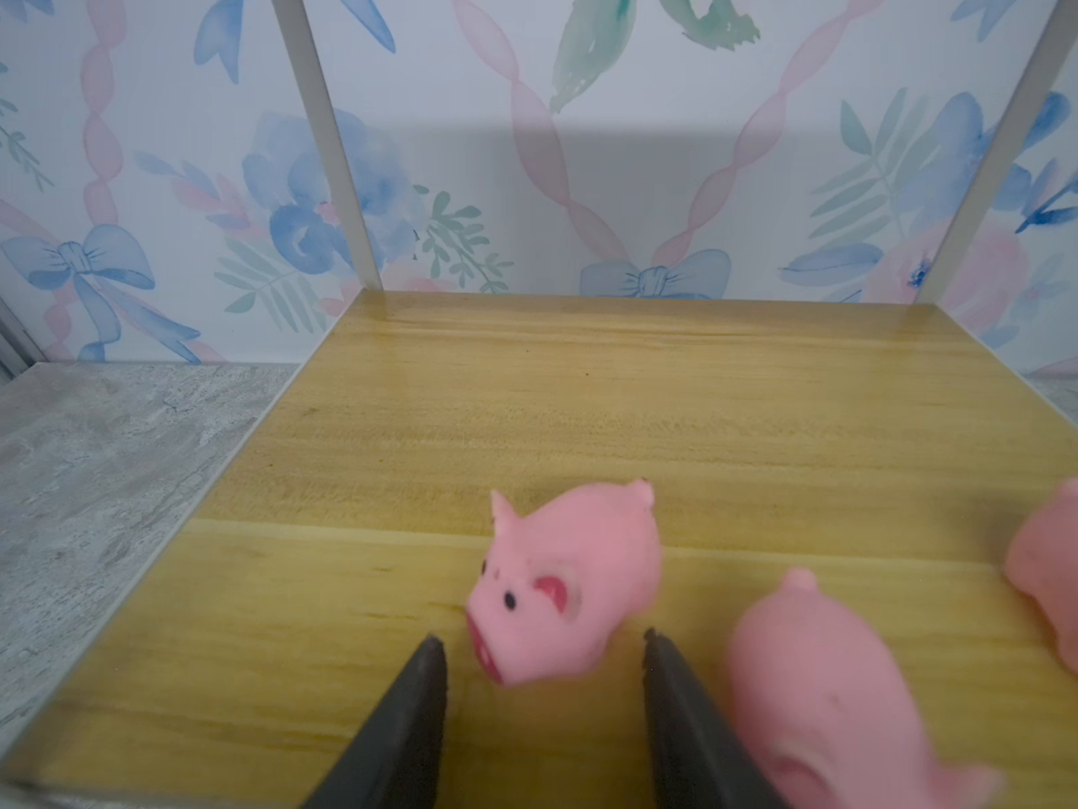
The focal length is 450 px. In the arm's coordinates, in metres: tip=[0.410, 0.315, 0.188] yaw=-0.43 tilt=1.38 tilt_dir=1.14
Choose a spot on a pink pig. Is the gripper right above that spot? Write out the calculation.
Pink pig: at (566, 582)
Spot straight below the gripper: (538, 662)
Error right in the image ≈ 0.006 m
Error up in the image ≈ 0.008 m
Image right, in the arm's axes = (cos(yaw), sin(yaw)) = (cos(-0.43), sin(-0.43)) = (0.909, -0.417)
Image up, in the arm's axes = (-sin(yaw), cos(yaw)) = (0.417, 0.909)
Move = error right × image right + error up × image up = 0.006 × (0.909, -0.417) + 0.008 × (0.417, 0.909) = (0.009, 0.005) m
Target = tip + move = (0.410, 0.315) + (0.009, 0.005) = (0.419, 0.320) m
Distance to move = √(0.009² + 0.005²) = 0.010 m
Lined up (within 0.02 m)? 0.010 < 0.02, so yes
